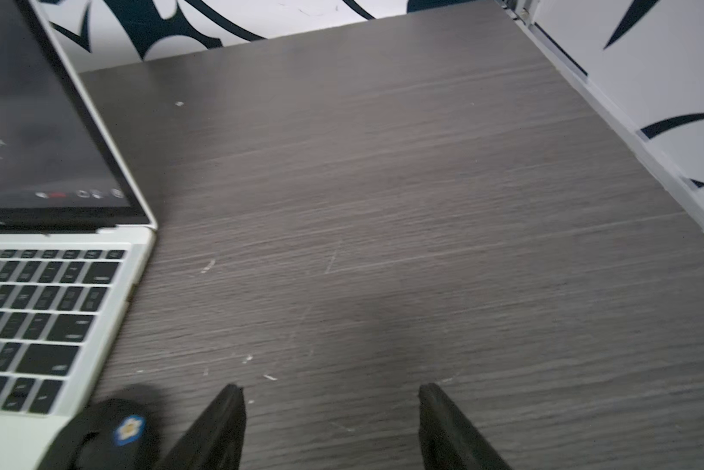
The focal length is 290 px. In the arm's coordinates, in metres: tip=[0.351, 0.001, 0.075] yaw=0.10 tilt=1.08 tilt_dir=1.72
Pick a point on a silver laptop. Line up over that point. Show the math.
Silver laptop: pixel (48, 224)
Going straight down, the gripper lands at: (349, 418)
Gap right in the picture ≈ -0.241 m
Gap up in the picture ≈ 0.123 m
Picture right, in the arm's axes = (cos(yaw), sin(yaw)) = (cos(0.10), sin(0.10)) = (0.995, 0.100)
Picture up, in the arm's axes = (-sin(yaw), cos(yaw)) = (-0.100, 0.995)
Move = gap right · picture right + gap up · picture up = -0.241 · (0.995, 0.100) + 0.123 · (-0.100, 0.995) = (-0.252, 0.098) m
Goal = tip + move = (0.351, 0.001) + (-0.252, 0.098) = (0.099, 0.099) m
Length of the move = √((-0.252)² + 0.098²) = 0.270 m
Lined up before the move (within 0.02 m)? 0.270 ≥ 0.02, so no
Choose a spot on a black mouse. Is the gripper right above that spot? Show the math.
Black mouse: pixel (103, 451)
Going straight down, the gripper lands at: (349, 418)
Gap right in the picture ≈ -0.126 m
Gap up in the picture ≈ -0.015 m
Picture right, in the arm's axes = (cos(yaw), sin(yaw)) = (cos(0.10), sin(0.10)) = (0.995, 0.100)
Picture up, in the arm's axes = (-sin(yaw), cos(yaw)) = (-0.100, 0.995)
Move = gap right · picture right + gap up · picture up = -0.126 · (0.995, 0.100) + (-0.015) · (-0.100, 0.995) = (-0.124, -0.028) m
Goal = tip + move = (0.351, 0.001) + (-0.124, -0.028) = (0.227, -0.027) m
Length of the move = √((-0.124)² + (-0.028)²) = 0.127 m
Lined up (within 0.02 m)? 0.127 ≥ 0.02, so no
